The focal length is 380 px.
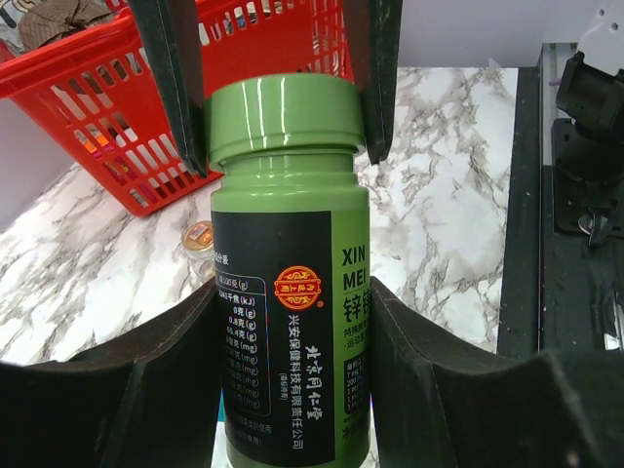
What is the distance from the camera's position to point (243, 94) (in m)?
0.097

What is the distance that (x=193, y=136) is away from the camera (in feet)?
0.344

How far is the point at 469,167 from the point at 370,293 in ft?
1.401

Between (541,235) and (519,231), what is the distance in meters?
0.022

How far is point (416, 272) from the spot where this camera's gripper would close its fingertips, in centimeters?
28.6

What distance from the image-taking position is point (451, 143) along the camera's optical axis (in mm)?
529

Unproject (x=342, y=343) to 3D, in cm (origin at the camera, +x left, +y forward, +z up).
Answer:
(-0.8, 10.5, -2.9)

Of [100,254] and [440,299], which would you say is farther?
[100,254]

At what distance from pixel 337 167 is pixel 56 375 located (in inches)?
3.06

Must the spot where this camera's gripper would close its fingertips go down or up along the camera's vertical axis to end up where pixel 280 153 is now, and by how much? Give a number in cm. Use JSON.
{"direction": "up", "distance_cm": 4.1}

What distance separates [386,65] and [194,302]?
85 millimetres

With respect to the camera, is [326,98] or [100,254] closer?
[326,98]

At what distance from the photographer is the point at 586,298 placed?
35.9 centimetres

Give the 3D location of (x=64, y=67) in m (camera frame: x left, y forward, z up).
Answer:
(0.239, 0.360, 0.163)

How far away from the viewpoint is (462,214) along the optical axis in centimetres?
44.8

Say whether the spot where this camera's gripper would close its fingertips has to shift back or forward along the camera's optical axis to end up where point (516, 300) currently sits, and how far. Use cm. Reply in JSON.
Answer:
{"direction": "forward", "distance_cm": 22.6}

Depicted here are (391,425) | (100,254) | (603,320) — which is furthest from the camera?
(100,254)

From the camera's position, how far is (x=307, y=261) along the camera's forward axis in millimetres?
100

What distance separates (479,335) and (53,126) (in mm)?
477

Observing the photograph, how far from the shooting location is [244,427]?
0.108 meters

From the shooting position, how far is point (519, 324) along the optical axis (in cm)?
36.0

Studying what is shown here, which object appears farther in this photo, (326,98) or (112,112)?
(112,112)

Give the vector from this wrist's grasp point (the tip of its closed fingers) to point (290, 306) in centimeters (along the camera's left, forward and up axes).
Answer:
(0.0, -4.9, 0.1)

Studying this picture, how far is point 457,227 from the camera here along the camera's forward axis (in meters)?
0.437

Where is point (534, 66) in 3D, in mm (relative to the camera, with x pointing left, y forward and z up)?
(-380, 652, 297)

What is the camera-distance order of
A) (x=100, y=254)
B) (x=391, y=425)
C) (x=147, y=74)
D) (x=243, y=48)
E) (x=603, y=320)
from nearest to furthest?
(x=391, y=425) → (x=603, y=320) → (x=147, y=74) → (x=243, y=48) → (x=100, y=254)

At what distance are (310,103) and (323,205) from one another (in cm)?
2.6
